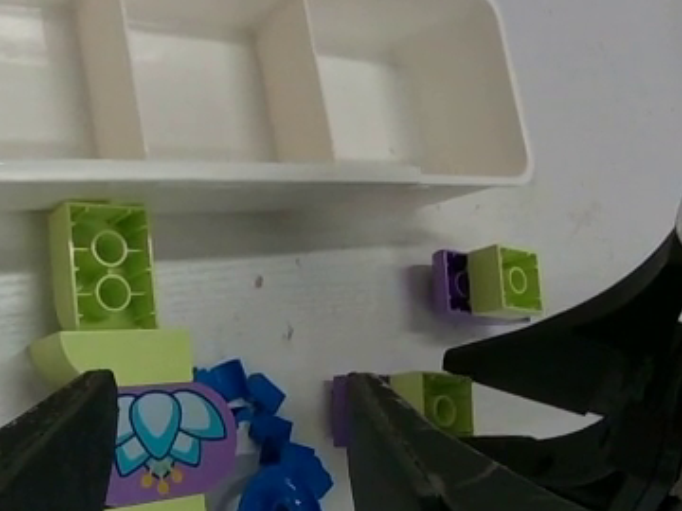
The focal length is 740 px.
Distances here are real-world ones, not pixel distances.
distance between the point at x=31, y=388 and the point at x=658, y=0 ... 590 mm
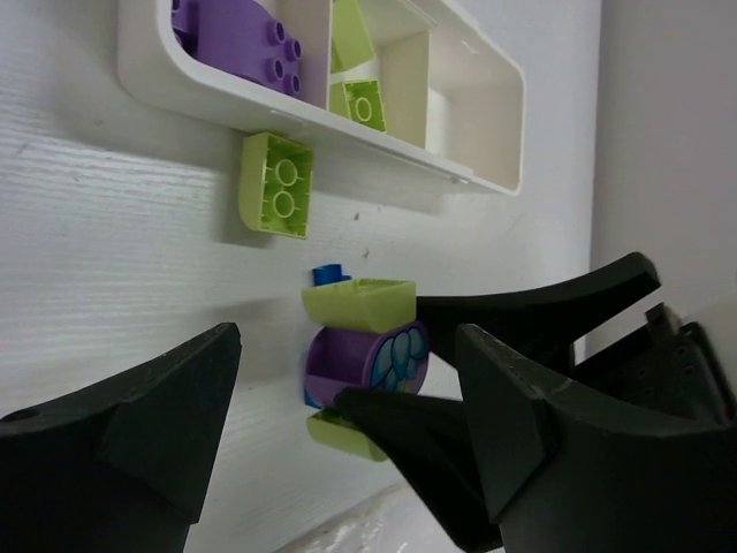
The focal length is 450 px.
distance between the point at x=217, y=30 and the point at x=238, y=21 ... 10 mm
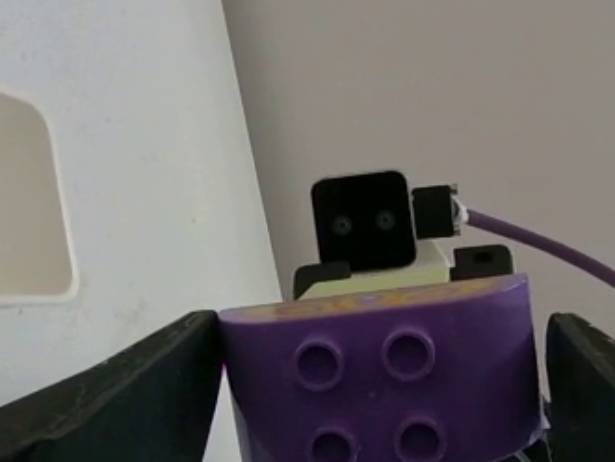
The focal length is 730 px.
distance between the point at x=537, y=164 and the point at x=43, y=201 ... 541 mm
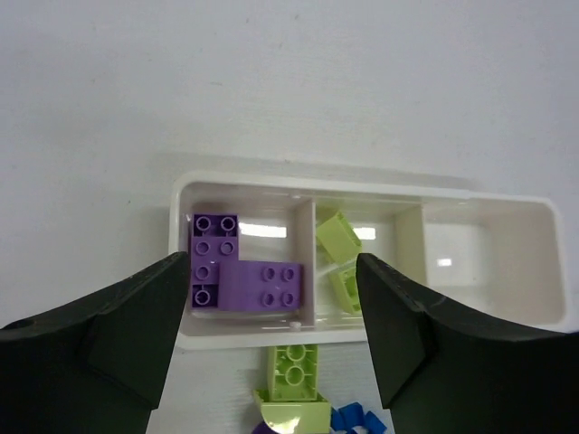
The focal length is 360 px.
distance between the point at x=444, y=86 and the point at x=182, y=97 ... 244 mm
